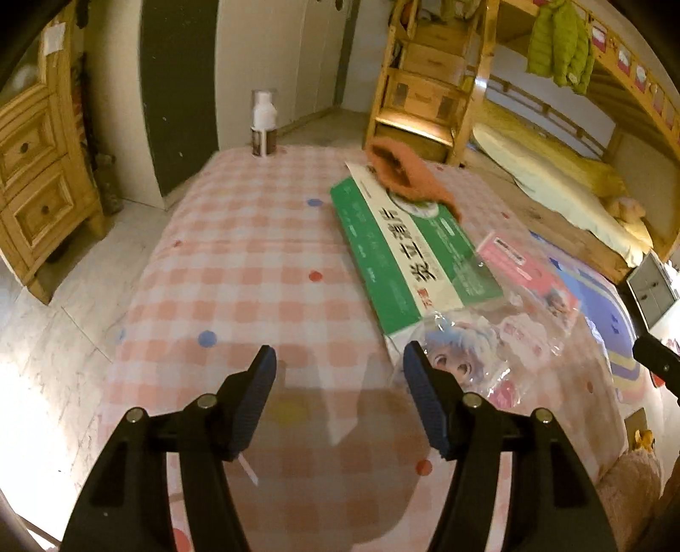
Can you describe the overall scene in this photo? Two black gripper fingers reach over a table covered with a pink and white checked cloth, which holds a green and white box, an orange cloth, clear plastic packaging and a bottle. Behind it is a bedroom with a wooden bunk bed, drawers and a pale tiled floor.
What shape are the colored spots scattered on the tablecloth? The spots are round.
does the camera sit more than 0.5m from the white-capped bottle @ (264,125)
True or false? false
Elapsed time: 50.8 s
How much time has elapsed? 50.8 seconds
